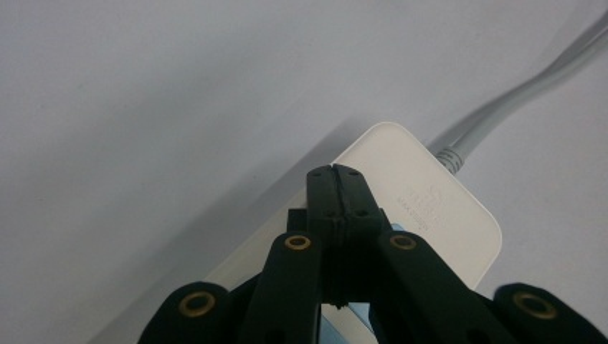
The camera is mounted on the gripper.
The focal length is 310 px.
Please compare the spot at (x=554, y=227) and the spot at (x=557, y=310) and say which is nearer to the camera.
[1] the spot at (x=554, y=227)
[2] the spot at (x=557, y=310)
[2]
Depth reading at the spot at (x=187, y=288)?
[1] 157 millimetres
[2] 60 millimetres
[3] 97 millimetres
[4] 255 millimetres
[2]
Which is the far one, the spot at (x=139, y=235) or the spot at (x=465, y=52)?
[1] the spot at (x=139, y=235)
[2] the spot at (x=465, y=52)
[2]
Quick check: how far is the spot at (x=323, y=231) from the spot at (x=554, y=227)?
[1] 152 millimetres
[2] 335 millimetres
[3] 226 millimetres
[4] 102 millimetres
[1]
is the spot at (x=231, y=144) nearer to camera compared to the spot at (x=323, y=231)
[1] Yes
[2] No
[2]
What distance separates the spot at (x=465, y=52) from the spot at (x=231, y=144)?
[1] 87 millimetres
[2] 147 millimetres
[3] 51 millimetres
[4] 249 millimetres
[2]
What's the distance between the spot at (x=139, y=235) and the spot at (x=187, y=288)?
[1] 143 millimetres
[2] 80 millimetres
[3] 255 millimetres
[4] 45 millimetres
[2]
